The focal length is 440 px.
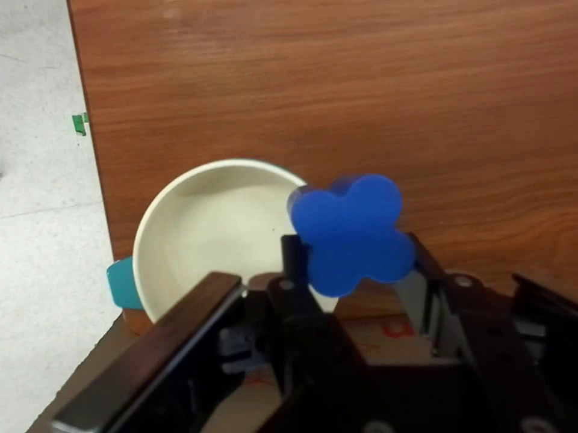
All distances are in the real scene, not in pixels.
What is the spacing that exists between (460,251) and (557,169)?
87 mm

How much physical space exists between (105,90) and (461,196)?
26.3cm

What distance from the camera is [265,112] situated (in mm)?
308

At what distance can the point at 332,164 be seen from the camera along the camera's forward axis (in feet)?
1.038

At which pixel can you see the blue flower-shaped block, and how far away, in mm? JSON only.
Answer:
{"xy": [353, 234], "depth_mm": 162}

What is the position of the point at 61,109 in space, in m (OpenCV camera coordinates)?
(-0.544, -0.257, 1.039)

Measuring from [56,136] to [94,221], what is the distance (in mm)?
225

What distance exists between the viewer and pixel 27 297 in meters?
1.144

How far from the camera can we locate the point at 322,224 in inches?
6.33

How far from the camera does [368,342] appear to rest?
31.8 cm

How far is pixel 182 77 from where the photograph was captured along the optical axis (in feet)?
0.991

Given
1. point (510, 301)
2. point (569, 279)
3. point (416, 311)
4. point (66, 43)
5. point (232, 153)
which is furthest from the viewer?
point (66, 43)

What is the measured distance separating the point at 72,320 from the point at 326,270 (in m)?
1.184

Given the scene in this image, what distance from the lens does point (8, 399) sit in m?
1.206

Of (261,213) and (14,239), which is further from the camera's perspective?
(14,239)

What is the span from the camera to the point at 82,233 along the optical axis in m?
1.106

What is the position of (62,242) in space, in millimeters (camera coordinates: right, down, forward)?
(-579, 67, 1111)
